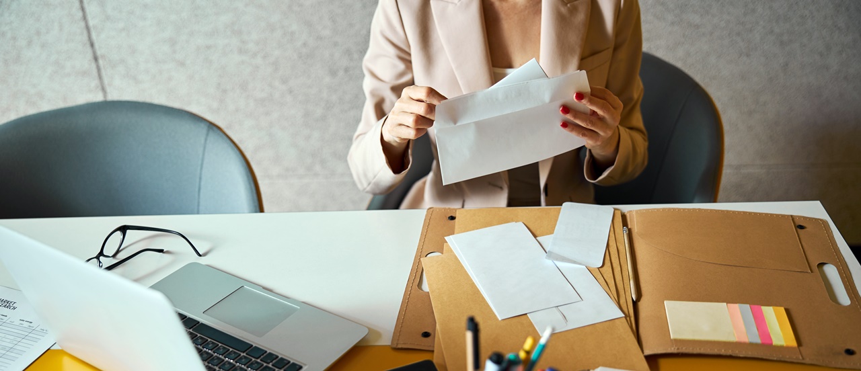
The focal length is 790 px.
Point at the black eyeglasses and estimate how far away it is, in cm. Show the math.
Pixel: (120, 238)
Endpoints: (87, 259), (184, 236)
Span in the image = sqrt((184 - 87)^2 + (259 - 236)^2) = 100 px
Physical span ≈ 14.9 cm
Depth = focal length * physical span / span in the image = 790 * 14.9 / 100 = 117.7 cm
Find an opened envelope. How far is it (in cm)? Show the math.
Pixel: (506, 126)
Endpoints: (437, 152), (589, 89)
Span in the image = sqrt((589 - 437)^2 + (152 - 89)^2) = 165 px
Physical span ≈ 22.3 cm
Depth = focal length * physical span / span in the image = 790 * 22.3 / 165 = 106.8 cm
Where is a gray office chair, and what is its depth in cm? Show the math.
Pixel: (667, 146)
Endpoints: (372, 197), (722, 132)
Span in the image = sqrt((722 - 372)^2 + (197 - 132)^2) = 356 px
Physical span ≈ 65.7 cm
Depth = focal length * physical span / span in the image = 790 * 65.7 / 356 = 145.8 cm
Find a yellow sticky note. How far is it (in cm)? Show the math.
Pixel: (699, 321)
Endpoints: (666, 314), (732, 327)
Span in the image = sqrt((732 - 666)^2 + (327 - 314)^2) = 67 px
Physical span ≈ 7.6 cm
Depth = focal length * physical span / span in the image = 790 * 7.6 / 67 = 89.6 cm
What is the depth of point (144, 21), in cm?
204.3
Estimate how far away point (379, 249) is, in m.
1.106
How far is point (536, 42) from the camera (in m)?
1.340
